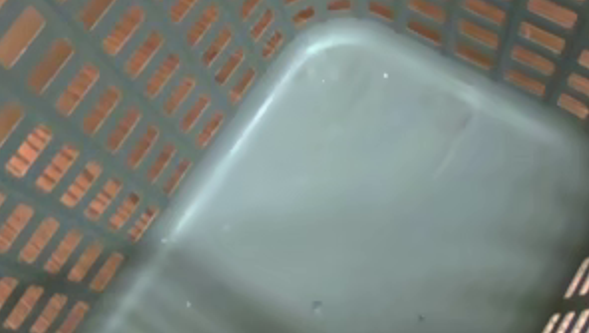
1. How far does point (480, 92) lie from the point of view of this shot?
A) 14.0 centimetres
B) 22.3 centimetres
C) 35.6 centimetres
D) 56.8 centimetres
C
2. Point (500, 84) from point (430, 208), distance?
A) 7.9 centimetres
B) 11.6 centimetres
A
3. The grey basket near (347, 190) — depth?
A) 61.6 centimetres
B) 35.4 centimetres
B
